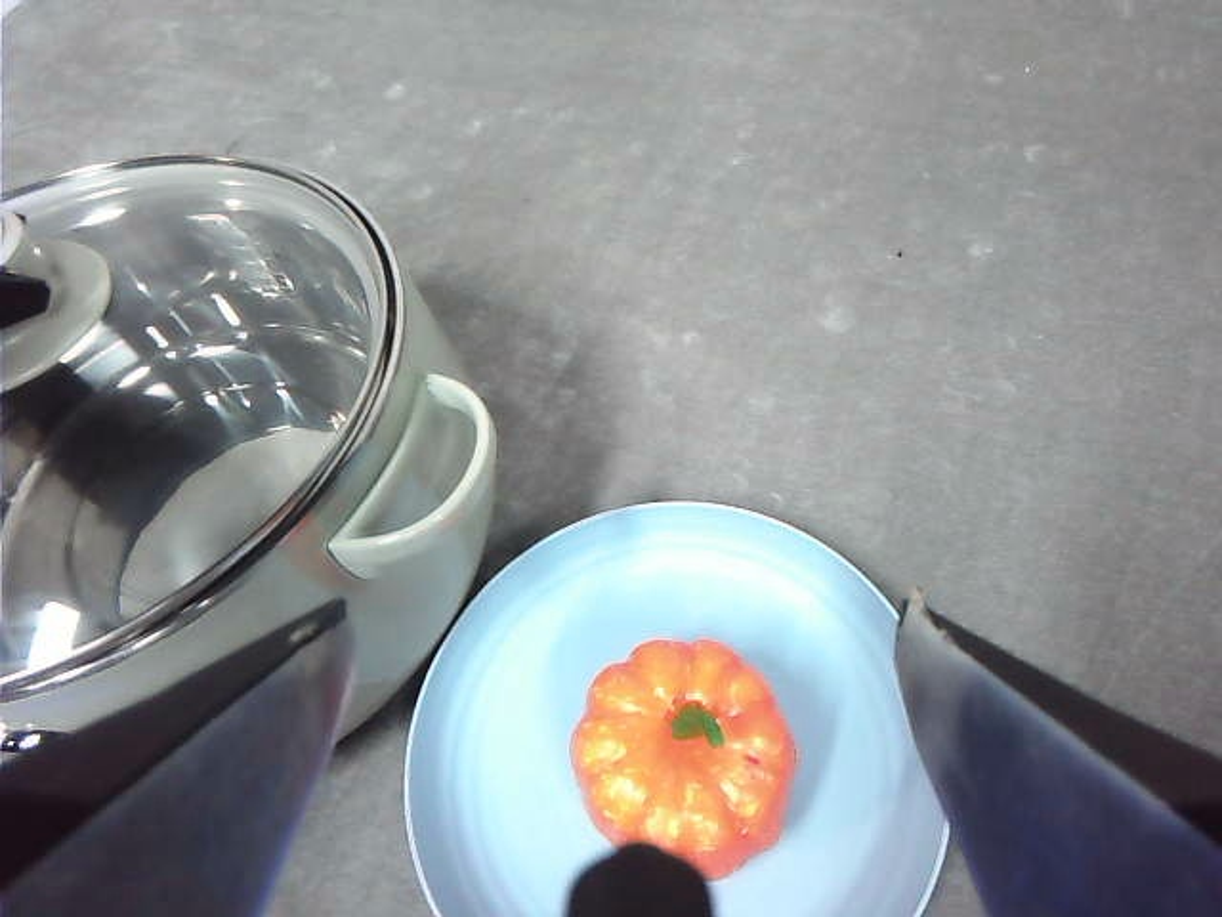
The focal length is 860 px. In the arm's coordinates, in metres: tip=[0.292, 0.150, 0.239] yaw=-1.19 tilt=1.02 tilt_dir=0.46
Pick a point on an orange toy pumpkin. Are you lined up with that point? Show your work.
Orange toy pumpkin: pixel (682, 767)
Where the gripper would land if lowered vertically: (683, 884)
Offset right in the image ≈ 0.002 m
Offset up in the image ≈ 0.029 m
Image right, in the arm's axes = (cos(yaw), sin(yaw)) = (cos(-1.19), sin(-1.19)) = (0.372, -0.928)
Image up, in the arm's axes = (-sin(yaw), cos(yaw)) = (0.928, 0.372)
Move = offset right × image right + offset up × image up = 0.002 × (0.372, -0.928) + 0.029 × (0.928, 0.372) = (0.028, 0.009) m
New position = tip + move = (0.292, 0.150) + (0.028, 0.009) = (0.320, 0.159) m
Length of the move = √(0.028² + 0.009²) = 0.029 m
Lined up (within 0.02 m)? 0.029 ≥ 0.02, so no
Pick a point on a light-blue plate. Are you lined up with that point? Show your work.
Light-blue plate: pixel (518, 690)
Where the gripper would land if lowered vertically: (683, 884)
Offset right in the image ≈ -0.068 m
Offset up in the image ≈ 0.079 m
Image right, in the arm's axes = (cos(yaw), sin(yaw)) = (cos(-1.19), sin(-1.19)) = (0.372, -0.928)
Image up, in the arm's axes = (-sin(yaw), cos(yaw)) = (0.928, 0.372)
Move = offset right × image right + offset up × image up = -0.068 × (0.372, -0.928) + 0.079 × (0.928, 0.372) = (0.048, 0.092) m
New position = tip + move = (0.292, 0.150) + (0.048, 0.092) = (0.340, 0.242) m
Length of the move = √(0.048² + 0.092²) = 0.104 m
Lined up (within 0.02 m)? 0.104 ≥ 0.02, so no
